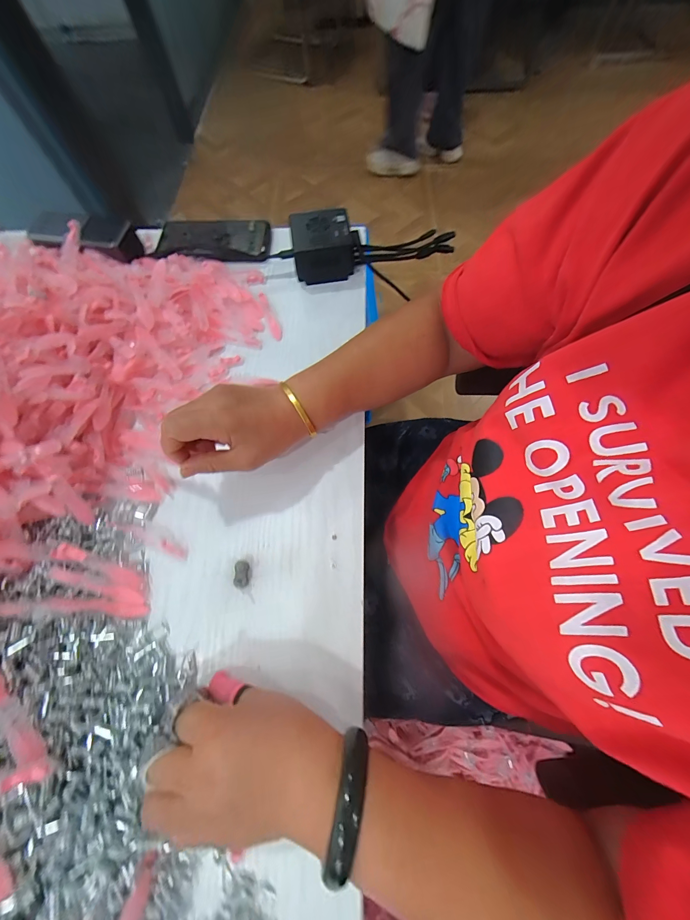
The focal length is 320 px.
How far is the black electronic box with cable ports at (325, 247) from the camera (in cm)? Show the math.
Endpoints: (324, 209), (324, 284)
True size ≈ 9.9 cm
Apparent size = 284 - 209 = 75 px
Depth = focal length · true size / apparent size = 320 · 9.9 / 75 = 42.2 cm
